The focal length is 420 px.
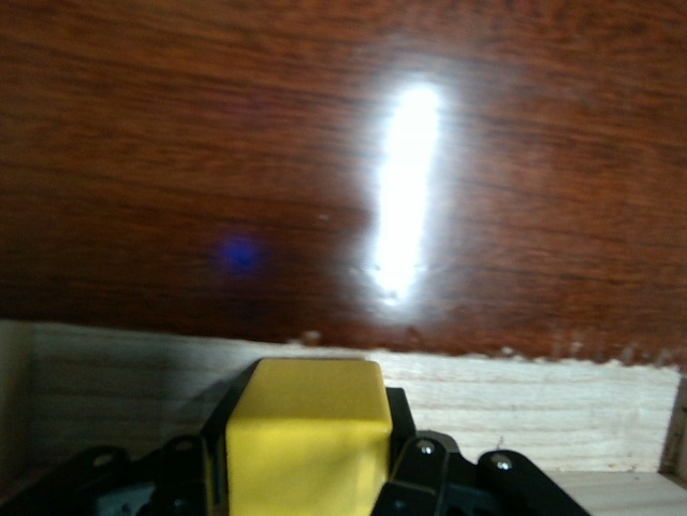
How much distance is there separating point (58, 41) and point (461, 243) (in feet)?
0.533

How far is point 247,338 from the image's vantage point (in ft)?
0.537

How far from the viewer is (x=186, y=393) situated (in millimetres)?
175

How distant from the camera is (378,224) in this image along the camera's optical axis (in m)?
0.166

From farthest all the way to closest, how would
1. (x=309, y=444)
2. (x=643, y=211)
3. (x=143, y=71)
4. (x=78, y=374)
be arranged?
(x=643, y=211) → (x=78, y=374) → (x=143, y=71) → (x=309, y=444)

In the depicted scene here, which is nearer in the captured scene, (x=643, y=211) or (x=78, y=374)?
(x=78, y=374)

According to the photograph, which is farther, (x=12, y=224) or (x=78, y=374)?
(x=78, y=374)

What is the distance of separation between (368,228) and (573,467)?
16.9 centimetres

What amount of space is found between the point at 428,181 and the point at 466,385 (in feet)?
0.325

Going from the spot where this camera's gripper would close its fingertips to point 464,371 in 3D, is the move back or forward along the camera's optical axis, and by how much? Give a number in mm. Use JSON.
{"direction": "forward", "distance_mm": 32}

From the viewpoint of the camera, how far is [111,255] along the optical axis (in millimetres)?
149

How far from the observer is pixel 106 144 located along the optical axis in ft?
0.473

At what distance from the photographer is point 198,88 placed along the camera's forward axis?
14.8cm

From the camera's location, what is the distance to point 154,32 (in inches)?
5.62

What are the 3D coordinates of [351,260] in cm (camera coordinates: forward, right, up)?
(16.6, 0.2, 0.0)

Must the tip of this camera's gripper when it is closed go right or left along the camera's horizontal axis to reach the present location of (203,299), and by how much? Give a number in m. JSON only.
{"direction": "left", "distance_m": 0.043}

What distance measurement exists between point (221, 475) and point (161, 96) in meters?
0.127

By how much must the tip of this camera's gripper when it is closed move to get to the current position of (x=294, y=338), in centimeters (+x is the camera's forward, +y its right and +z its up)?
(0.3, -1.0, 2.8)

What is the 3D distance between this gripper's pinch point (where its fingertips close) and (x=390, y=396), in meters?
0.033

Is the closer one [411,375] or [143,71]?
[143,71]

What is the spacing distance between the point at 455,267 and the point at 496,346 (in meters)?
0.042

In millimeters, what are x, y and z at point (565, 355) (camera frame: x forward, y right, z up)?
(189, 100, -44)

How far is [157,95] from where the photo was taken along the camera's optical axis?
14.6 cm

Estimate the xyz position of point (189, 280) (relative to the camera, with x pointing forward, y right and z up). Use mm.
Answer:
(155, -59, -8)

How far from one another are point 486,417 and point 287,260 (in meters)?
0.126

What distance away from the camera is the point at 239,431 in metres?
0.121

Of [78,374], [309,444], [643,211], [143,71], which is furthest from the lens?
[643,211]
